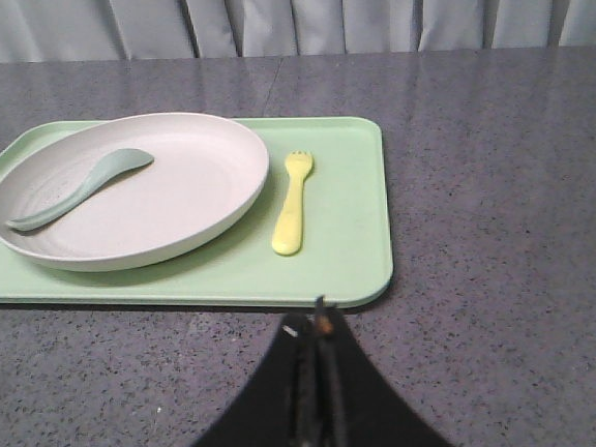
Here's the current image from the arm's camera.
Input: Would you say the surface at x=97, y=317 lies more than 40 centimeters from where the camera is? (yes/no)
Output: no
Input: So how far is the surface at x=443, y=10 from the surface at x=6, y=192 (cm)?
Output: 57.5 centimeters
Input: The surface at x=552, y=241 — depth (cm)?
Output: 37.1 centimeters
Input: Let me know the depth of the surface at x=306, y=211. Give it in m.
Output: 0.418 meters
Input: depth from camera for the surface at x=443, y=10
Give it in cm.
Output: 68.9 centimeters
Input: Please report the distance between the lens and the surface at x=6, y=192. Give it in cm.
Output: 42.7 centimeters
